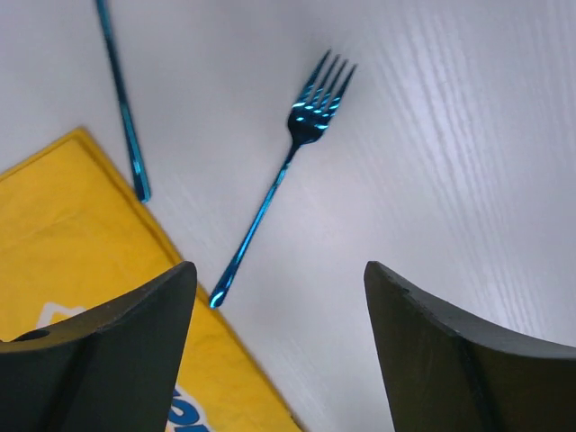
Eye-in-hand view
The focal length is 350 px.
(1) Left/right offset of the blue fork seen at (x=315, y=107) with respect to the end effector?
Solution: 2.1 cm to the right
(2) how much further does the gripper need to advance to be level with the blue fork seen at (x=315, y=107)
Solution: 10.8 cm
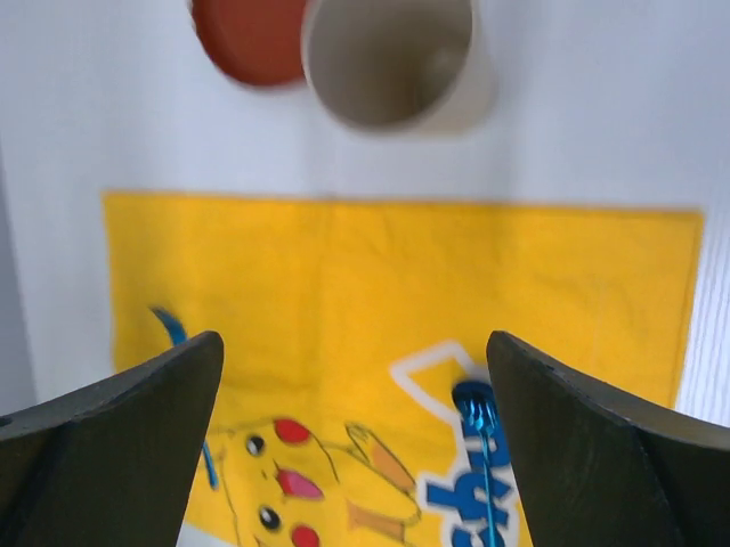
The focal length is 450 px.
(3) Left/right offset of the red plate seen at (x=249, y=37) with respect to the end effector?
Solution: 9.4 cm to the left
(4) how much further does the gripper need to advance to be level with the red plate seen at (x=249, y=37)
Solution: 32.0 cm
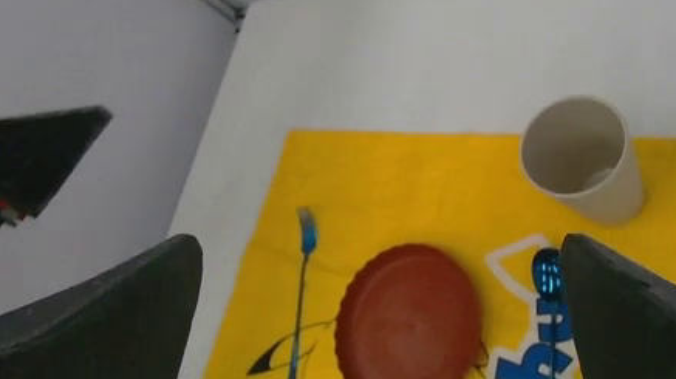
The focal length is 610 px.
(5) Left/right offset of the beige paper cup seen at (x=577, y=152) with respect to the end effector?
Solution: 16.8 cm to the right
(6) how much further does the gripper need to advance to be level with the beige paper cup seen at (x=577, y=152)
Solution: 27.2 cm
